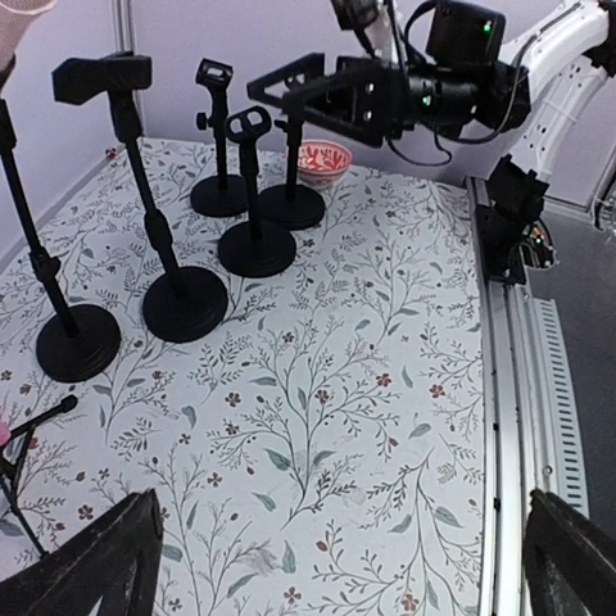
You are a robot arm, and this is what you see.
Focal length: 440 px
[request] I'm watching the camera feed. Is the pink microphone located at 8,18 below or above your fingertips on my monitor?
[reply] Above.
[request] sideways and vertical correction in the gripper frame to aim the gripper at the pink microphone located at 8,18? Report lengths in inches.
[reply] 8.0 inches left and 6.6 inches up.
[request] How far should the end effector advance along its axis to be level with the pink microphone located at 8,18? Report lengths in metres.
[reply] Around 0.167 metres.
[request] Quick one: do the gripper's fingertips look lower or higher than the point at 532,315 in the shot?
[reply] Lower.
